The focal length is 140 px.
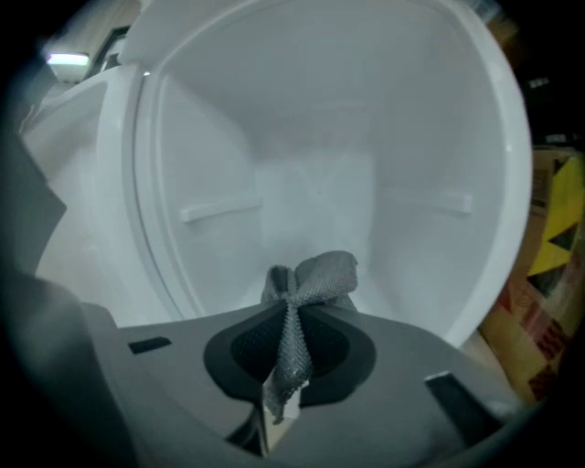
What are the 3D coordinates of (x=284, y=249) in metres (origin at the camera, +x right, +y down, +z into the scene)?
(-0.016, 0.030, 0.234)

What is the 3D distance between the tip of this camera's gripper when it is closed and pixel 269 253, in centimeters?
14.0

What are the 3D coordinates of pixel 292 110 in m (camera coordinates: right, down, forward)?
(-0.001, -0.178, 0.162)

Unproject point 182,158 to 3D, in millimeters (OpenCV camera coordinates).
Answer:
(-104, -69, 99)

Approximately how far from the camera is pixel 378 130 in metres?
0.150

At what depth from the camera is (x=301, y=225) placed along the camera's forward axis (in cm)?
21.8

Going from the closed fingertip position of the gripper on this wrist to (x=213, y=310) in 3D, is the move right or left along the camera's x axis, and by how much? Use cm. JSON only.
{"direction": "left", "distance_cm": 8.5}

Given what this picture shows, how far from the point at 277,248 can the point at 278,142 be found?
171 mm

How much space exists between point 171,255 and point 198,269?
3.2 cm

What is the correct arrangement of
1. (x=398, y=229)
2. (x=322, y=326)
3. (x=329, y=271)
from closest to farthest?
1. (x=322, y=326)
2. (x=329, y=271)
3. (x=398, y=229)

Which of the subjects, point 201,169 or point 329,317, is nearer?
point 329,317

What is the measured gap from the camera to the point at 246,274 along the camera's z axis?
193 mm

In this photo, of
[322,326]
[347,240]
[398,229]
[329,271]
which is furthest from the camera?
[347,240]

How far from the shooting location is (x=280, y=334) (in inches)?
3.20

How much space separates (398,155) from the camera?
0.135 m

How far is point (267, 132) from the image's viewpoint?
7.23 inches

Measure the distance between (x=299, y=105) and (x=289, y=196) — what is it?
0.138 meters

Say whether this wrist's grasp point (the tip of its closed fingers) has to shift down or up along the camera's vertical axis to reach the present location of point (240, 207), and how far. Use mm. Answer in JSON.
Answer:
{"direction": "up", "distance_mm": 88}

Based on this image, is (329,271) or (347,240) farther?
(347,240)

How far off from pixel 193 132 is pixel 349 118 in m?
0.200

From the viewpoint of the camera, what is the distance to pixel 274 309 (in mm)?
82

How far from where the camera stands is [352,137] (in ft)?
0.546

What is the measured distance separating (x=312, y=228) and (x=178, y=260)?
178 mm

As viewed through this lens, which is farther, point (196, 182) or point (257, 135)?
point (257, 135)

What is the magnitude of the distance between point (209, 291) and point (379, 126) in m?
0.301

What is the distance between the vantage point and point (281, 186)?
0.207 m

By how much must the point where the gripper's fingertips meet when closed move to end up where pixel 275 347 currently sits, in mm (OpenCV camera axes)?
(-5, 24, -30)
